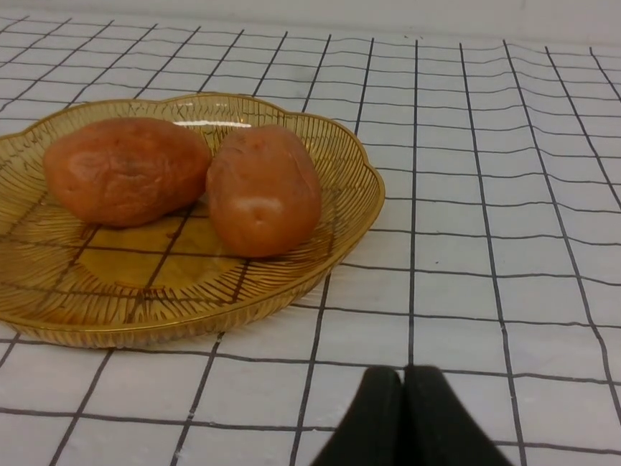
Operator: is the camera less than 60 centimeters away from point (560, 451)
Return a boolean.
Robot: true
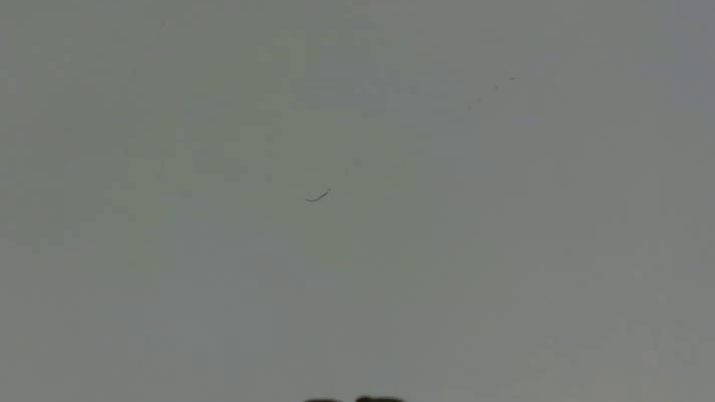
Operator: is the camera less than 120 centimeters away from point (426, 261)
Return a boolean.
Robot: true
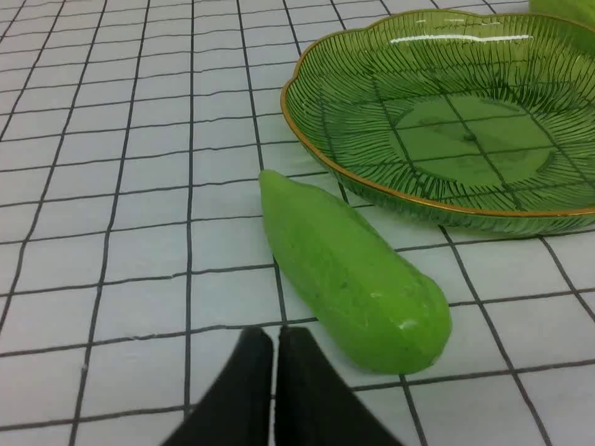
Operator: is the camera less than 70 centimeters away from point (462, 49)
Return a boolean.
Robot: true
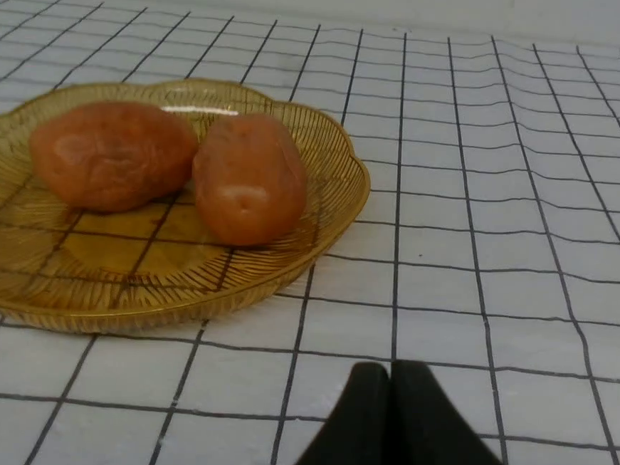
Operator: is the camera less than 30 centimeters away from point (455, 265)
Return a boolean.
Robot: false
